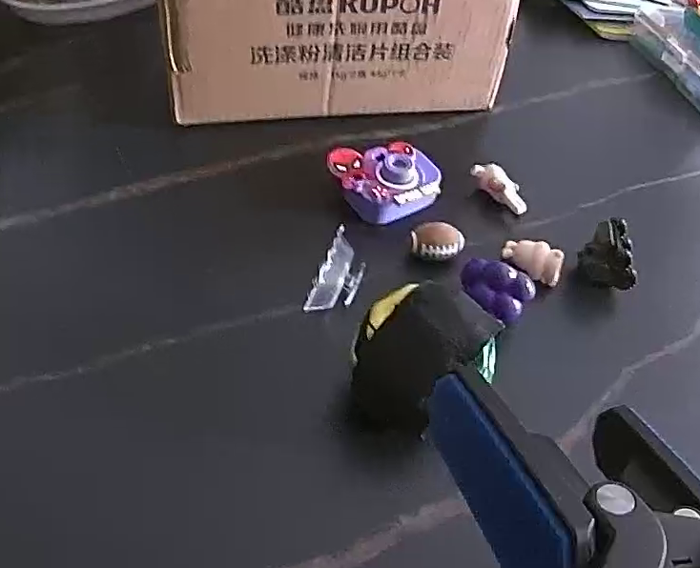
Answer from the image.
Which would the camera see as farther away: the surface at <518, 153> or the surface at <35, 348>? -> surface at <518, 153>
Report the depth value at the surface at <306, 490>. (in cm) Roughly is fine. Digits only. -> 24
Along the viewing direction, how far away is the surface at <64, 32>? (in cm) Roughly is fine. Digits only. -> 45
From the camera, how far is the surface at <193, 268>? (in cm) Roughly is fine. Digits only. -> 30
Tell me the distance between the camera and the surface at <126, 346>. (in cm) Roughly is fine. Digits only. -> 27
